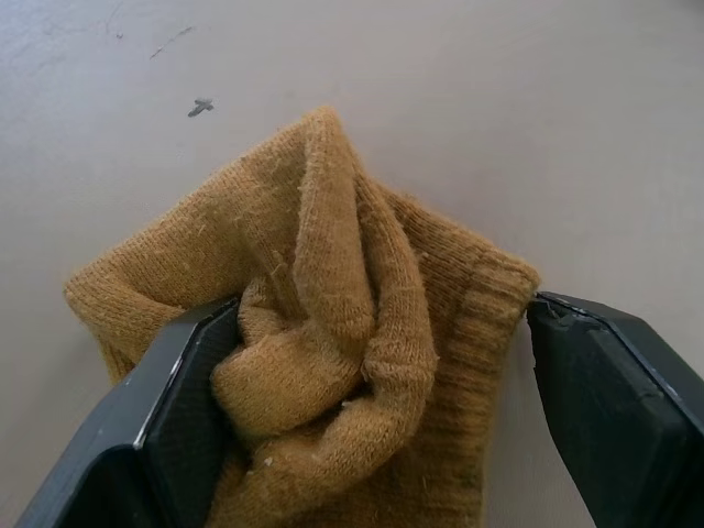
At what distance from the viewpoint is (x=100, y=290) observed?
0.301 feet

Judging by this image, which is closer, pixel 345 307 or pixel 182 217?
pixel 345 307

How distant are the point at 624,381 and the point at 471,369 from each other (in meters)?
0.030

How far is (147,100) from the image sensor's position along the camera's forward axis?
150 mm

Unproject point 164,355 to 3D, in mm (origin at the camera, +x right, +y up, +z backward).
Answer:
(-29, -15, -68)

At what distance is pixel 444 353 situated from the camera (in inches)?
3.58

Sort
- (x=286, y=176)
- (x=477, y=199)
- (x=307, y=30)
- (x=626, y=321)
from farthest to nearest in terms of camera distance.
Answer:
(x=307, y=30) > (x=477, y=199) > (x=286, y=176) > (x=626, y=321)

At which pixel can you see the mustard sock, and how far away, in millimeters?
(329, 320), 76 millimeters

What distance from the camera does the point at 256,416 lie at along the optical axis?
0.073 m

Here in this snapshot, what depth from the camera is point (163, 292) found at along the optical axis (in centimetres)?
9.6

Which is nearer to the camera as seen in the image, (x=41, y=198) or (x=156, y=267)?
(x=156, y=267)

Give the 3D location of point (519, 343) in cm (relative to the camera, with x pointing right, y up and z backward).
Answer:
(4.1, -1.9, -10.2)

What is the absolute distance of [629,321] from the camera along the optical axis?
72 mm

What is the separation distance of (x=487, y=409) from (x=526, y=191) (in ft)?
0.222

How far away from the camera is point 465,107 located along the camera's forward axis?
140mm

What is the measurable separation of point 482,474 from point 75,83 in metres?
0.180

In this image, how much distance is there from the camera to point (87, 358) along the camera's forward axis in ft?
0.355
